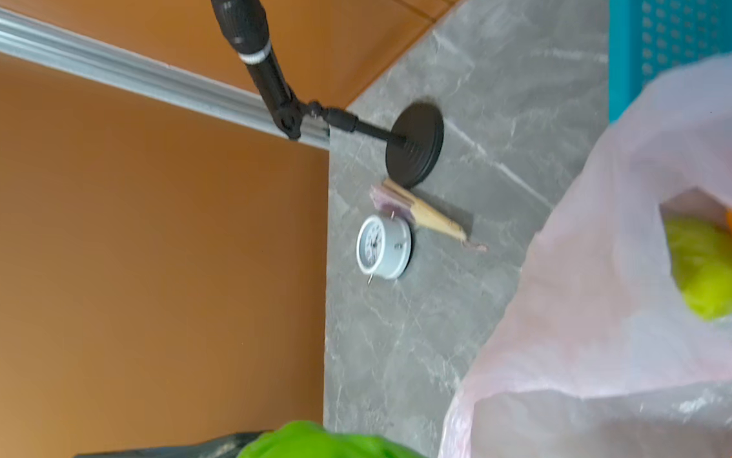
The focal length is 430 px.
(1) Which is farther from the spot the photo was taken from, the spot at pixel [176, 44] or the spot at pixel [727, 235]? Answer in a sentence.
Solution: The spot at pixel [176, 44] is further away.
(2) What's the distance to the spot at pixel [688, 429] from the camera position? Answer in a sentence.
Solution: The camera is 0.330 m from the spot at pixel [688, 429].
(3) Looking at this photo, what's the depth of the spot at pixel [259, 81]? Tell me briefly.
Solution: 0.485 m.
(4) The spot at pixel [663, 369] is how far from the camera? Tell me briefly.
Solution: 0.212 m or so.
(5) What's the depth of the spot at pixel [481, 6] in this frame? Tell me briefly.
Solution: Maybe 0.604 m.
(6) If I'm looking through this camera, how far away is the spot at pixel [352, 92]? Answer in a sentence.
Solution: The spot at pixel [352, 92] sits about 0.869 m away.
(7) For the log: distance between the spot at pixel [663, 369] and the spot at pixel [727, 235]? Tell me briefly.
Solution: Close to 0.146 m.
